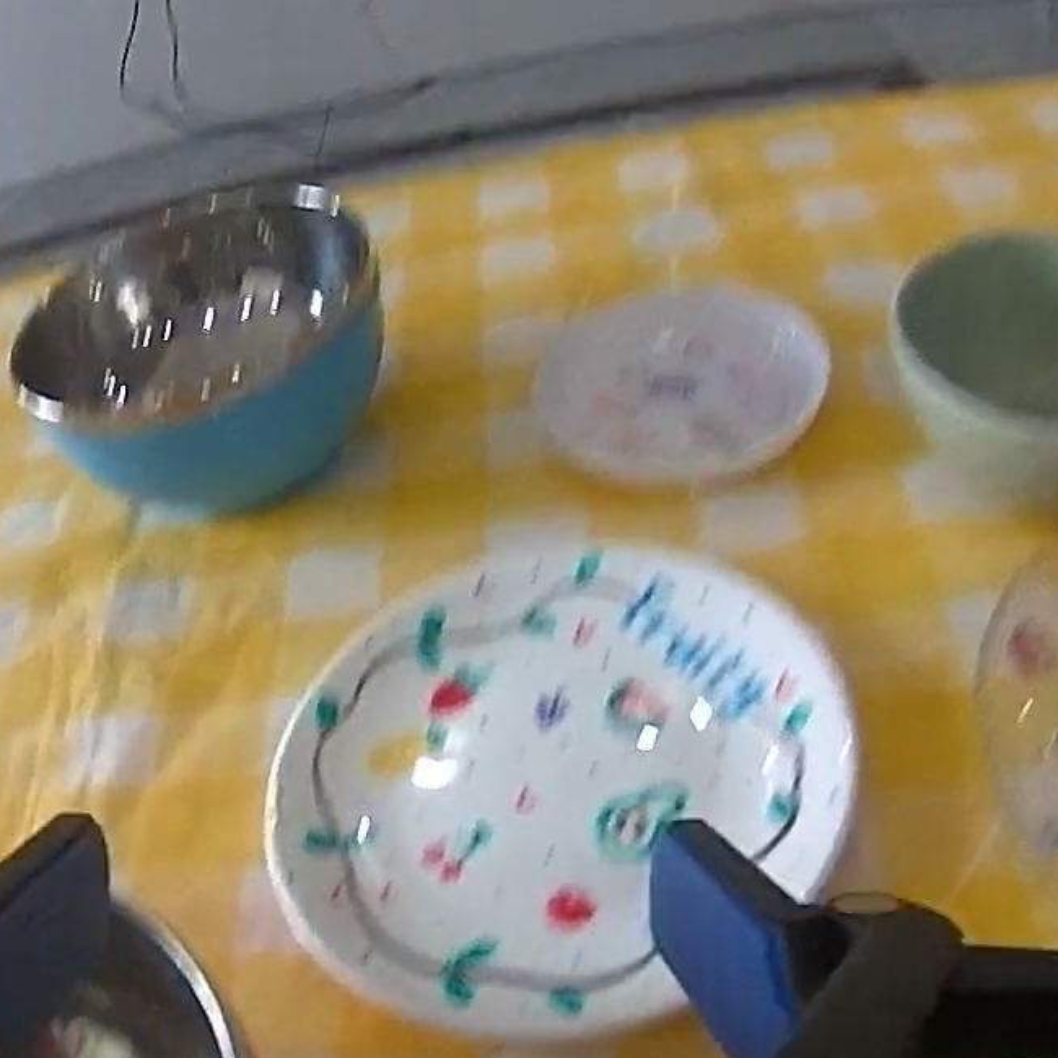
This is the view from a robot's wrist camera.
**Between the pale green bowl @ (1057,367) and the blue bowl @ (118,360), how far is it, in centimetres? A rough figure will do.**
31 cm

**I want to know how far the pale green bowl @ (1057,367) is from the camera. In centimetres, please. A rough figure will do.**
33 cm

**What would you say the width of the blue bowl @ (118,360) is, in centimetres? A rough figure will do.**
11 cm

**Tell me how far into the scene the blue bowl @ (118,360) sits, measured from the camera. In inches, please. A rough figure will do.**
17 in

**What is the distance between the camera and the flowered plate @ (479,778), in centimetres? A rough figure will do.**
30 cm

